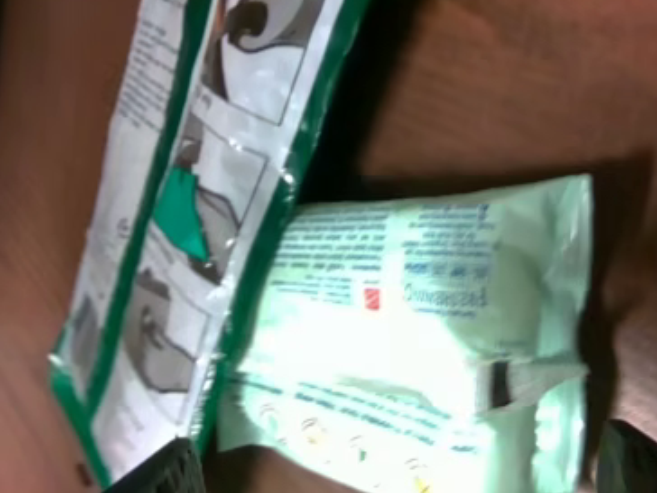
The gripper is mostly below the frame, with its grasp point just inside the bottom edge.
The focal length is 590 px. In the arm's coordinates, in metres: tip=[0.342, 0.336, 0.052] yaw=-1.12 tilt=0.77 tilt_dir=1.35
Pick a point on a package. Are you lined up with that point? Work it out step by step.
Package: at (408, 383)
Where the gripper would land if it went straight down: (483, 437)
Gap right in the picture ~ -0.020 m
Gap up in the picture ~ 0.009 m
Picture right, in the arm's axes = (cos(yaw), sin(yaw)) = (cos(-1.12), sin(-1.12)) = (0.436, -0.900)
Picture up, in the arm's axes = (-sin(yaw), cos(yaw)) = (0.900, 0.436)
Move = gap right * picture right + gap up * picture up = -0.020 * (0.436, -0.900) + 0.009 * (0.900, 0.436) = (-0.001, 0.022) m
Goal = tip + move = (0.342, 0.336) + (-0.001, 0.022) = (0.341, 0.358) m
Distance to move = sqrt((-0.001)**2 + 0.022**2) = 0.022 m
Lined up (within 0.02 m)? 0.022 >= 0.02, so no
